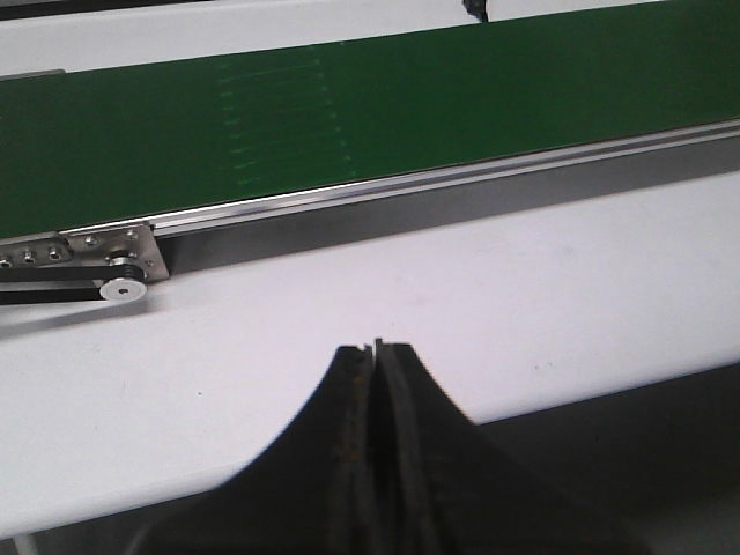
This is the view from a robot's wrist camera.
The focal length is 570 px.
What's the camera's distance to pixel (390, 304)? -> 16.2 inches
I'm checking: pixel (688, 275) further than 31 inches from the camera? (yes/no) -> No
How far is pixel (2, 104) to pixel (217, 116)? -> 6.0 inches
Estimate the distance between the camera and pixel (579, 385). -> 15.1 inches
What is the depth value of pixel (175, 66)? -> 17.2 inches
